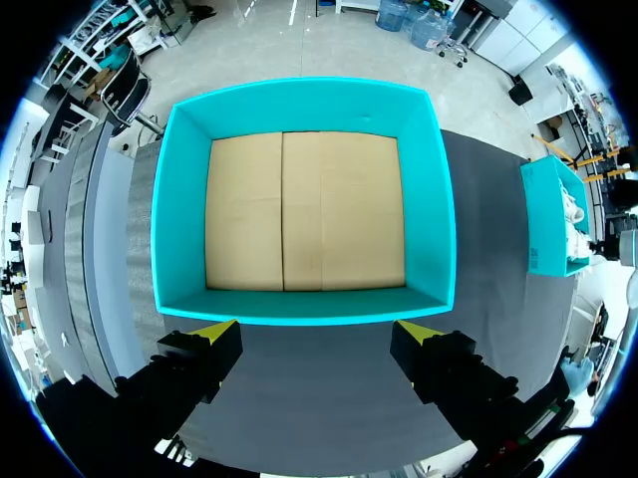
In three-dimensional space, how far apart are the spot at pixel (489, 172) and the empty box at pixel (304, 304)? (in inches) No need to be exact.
20 inches
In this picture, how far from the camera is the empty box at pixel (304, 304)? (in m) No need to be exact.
0.27 meters
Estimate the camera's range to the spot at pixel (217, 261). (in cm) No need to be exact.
34 centimeters
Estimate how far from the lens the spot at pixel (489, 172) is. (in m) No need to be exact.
0.35 meters
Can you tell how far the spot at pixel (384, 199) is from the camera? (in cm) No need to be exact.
35 centimeters
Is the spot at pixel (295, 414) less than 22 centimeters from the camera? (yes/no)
no
